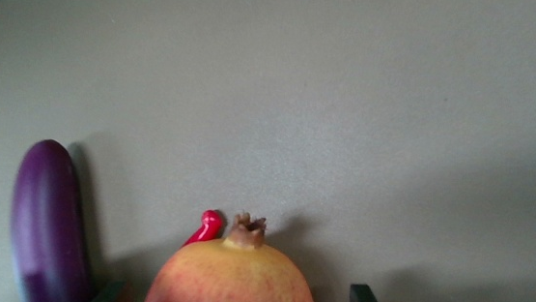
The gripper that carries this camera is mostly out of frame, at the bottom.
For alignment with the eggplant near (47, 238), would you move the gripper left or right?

left

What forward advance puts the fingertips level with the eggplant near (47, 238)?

roughly 0.061 m

